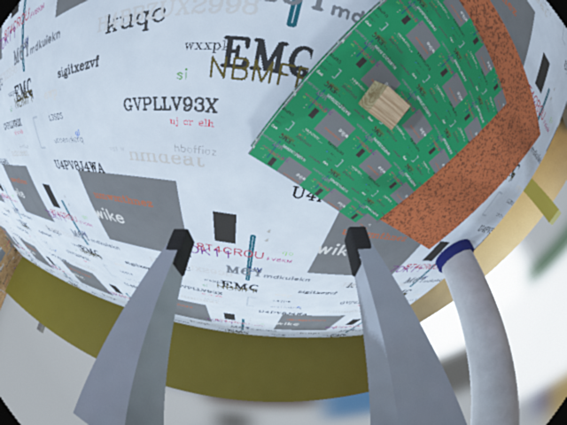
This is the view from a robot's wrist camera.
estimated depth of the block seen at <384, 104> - 4.8 in.
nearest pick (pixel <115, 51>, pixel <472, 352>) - Pixel <115, 51>.
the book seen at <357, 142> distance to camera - 6.6 in.
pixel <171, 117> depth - 6.5 in.
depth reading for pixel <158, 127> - 6.7 in.
